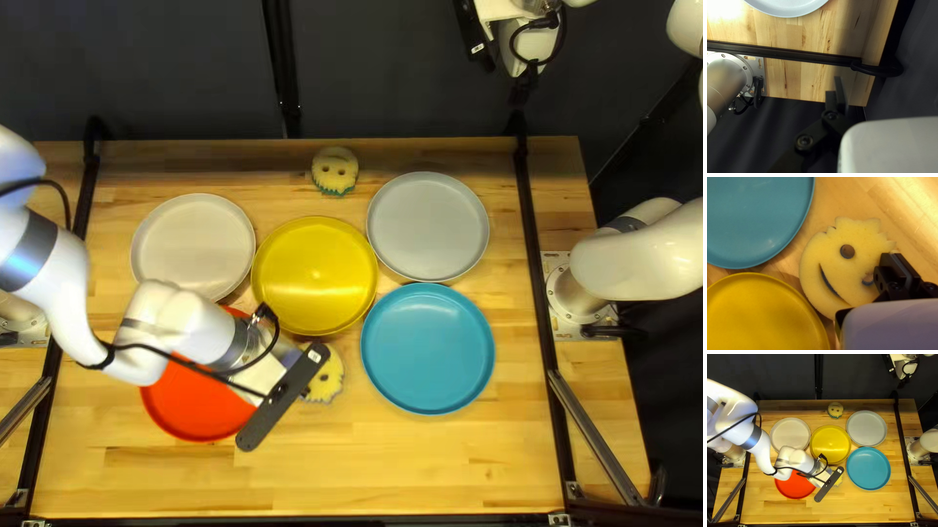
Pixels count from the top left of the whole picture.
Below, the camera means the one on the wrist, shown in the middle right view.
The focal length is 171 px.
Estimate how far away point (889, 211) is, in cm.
23.3
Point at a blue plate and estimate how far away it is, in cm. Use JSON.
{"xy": [742, 215], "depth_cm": 27.6}
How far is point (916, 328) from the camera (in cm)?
6.7
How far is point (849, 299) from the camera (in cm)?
16.3
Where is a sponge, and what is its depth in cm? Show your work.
Pixel: (838, 270)
Edges: (806, 297), (886, 234)
Apparent span = sqrt((886 - 806)^2 + (297 - 234)^2) = 102 px
True span ≈ 9.6 cm
Distance = focal length * true span / apparent span = 171 * 9.6 / 102 = 16.1 cm
